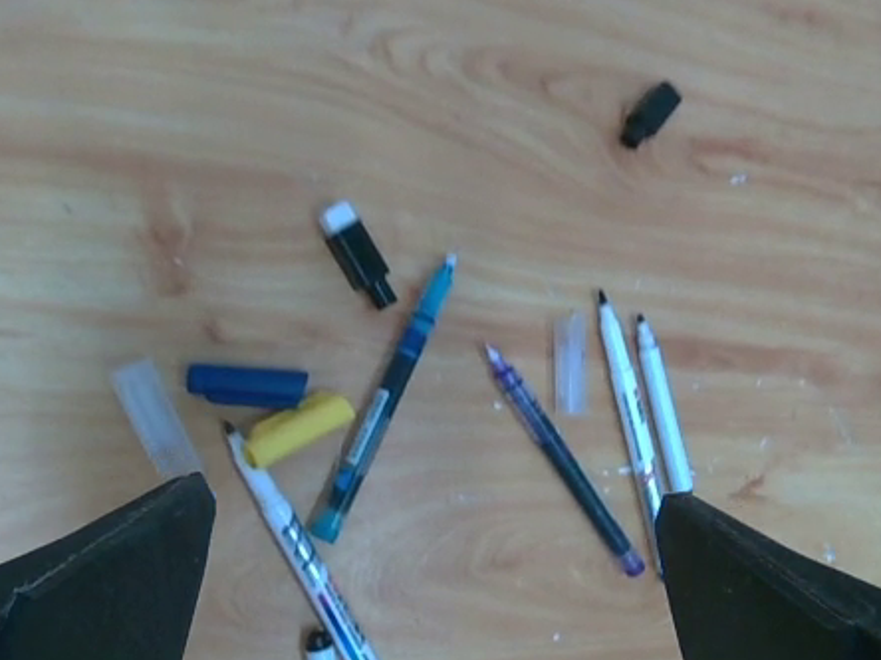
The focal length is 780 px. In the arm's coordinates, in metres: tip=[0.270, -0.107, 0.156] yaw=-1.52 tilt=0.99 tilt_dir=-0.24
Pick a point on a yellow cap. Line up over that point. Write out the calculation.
Yellow cap: at (288, 431)
Going straight down, the gripper lands at: (276, 472)
Offset right in the image ≈ 0.001 m
Offset up in the image ≈ 0.015 m
Image right, in the arm's axes = (cos(yaw), sin(yaw)) = (cos(-1.52), sin(-1.52)) = (0.051, -0.999)
Image up, in the arm's axes = (-sin(yaw), cos(yaw)) = (0.999, 0.051)
Move = offset right × image right + offset up × image up = 0.001 × (0.051, -0.999) + 0.015 × (0.999, 0.051) = (0.015, 0.000) m
New position = tip + move = (0.270, -0.107) + (0.015, 0.000) = (0.285, -0.107) m
Length of the move = √(0.015² + 0.000²) = 0.015 m
Lined up to begin with (within 0.02 m)? 0.015 < 0.02, so yes
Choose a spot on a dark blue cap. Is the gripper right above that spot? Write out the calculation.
Dark blue cap: at (260, 387)
Going straight down, the gripper lands at: (276, 472)
Offset right in the image ≈ -0.010 m
Offset up in the image ≈ 0.030 m
Image right, in the arm's axes = (cos(yaw), sin(yaw)) = (cos(-1.52), sin(-1.52)) = (0.051, -0.999)
Image up, in the arm's axes = (-sin(yaw), cos(yaw)) = (0.999, 0.051)
Move = offset right × image right + offset up × image up = -0.010 × (0.051, -0.999) + 0.030 × (0.999, 0.051) = (0.029, 0.012) m
New position = tip + move = (0.270, -0.107) + (0.029, 0.012) = (0.299, -0.095) m
Length of the move = √(0.029² + 0.012²) = 0.031 m
Lined up (within 0.02 m)? 0.031 ≥ 0.02, so no
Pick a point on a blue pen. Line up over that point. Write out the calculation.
Blue pen: at (354, 464)
Going straight down, the gripper lands at: (276, 472)
Offset right in the image ≈ 0.027 m
Offset up in the image ≈ 0.003 m
Image right, in the arm's axes = (cos(yaw), sin(yaw)) = (cos(-1.52), sin(-1.52)) = (0.051, -0.999)
Image up, in the arm's axes = (-sin(yaw), cos(yaw)) = (0.999, 0.051)
Move = offset right × image right + offset up × image up = 0.027 × (0.051, -0.999) + 0.003 × (0.999, 0.051) = (0.004, -0.027) m
New position = tip + move = (0.270, -0.107) + (0.004, -0.027) = (0.274, -0.134) m
Length of the move = √(0.004² + (-0.027)²) = 0.027 m
Lined up to begin with (within 0.02 m)? 0.027 ≥ 0.02, so no
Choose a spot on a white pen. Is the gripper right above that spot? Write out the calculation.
White pen: at (318, 645)
Going straight down, the gripper lands at: (276, 472)
Offset right in the image ≈ 0.017 m
Offset up in the image ≈ -0.063 m
Image right, in the arm's axes = (cos(yaw), sin(yaw)) = (cos(-1.52), sin(-1.52)) = (0.051, -0.999)
Image up, in the arm's axes = (-sin(yaw), cos(yaw)) = (0.999, 0.051)
Move = offset right × image right + offset up × image up = 0.017 × (0.051, -0.999) + (-0.063) × (0.999, 0.051) = (-0.062, -0.020) m
New position = tip + move = (0.270, -0.107) + (-0.062, -0.020) = (0.208, -0.127) m
Length of the move = √((-0.062)² + (-0.020)²) = 0.065 m
Lined up (within 0.02 m)? 0.065 ≥ 0.02, so no
